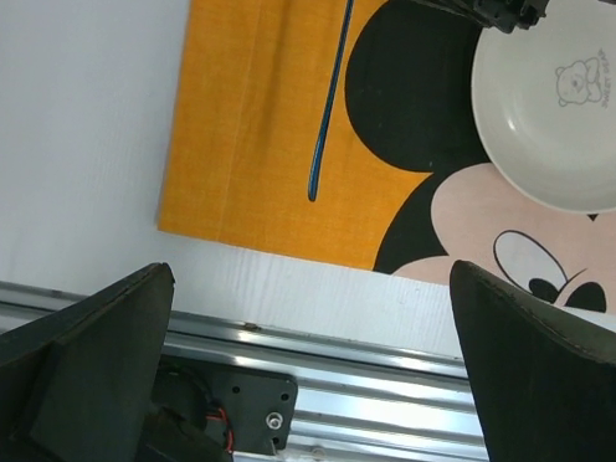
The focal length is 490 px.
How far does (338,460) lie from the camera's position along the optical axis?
1.390 feet

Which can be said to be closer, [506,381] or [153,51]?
[506,381]

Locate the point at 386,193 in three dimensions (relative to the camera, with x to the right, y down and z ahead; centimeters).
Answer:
(6.1, -3.0, 37.7)

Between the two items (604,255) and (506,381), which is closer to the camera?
(506,381)

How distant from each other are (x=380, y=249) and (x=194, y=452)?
0.648 ft

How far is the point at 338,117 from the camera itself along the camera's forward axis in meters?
0.361

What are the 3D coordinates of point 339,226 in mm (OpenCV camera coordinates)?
(25, -4, 380)

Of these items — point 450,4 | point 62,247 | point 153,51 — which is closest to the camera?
point 450,4

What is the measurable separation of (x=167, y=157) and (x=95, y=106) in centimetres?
6.2

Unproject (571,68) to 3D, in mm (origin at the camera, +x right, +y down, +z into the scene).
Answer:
(202, -124, 364)

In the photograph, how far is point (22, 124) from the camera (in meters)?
0.344

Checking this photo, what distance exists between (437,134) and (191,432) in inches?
10.59

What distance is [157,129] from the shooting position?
1.157 feet

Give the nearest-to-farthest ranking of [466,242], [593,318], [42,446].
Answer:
[42,446] < [466,242] < [593,318]

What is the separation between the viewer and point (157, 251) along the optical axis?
373 mm

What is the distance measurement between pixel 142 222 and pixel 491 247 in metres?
0.277

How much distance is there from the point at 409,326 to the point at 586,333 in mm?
325

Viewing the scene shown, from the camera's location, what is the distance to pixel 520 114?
0.368 meters

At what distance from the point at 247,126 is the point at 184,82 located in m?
0.055

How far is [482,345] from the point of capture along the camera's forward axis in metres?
0.123

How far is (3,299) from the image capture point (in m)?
0.371

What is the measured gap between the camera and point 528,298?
11.0cm
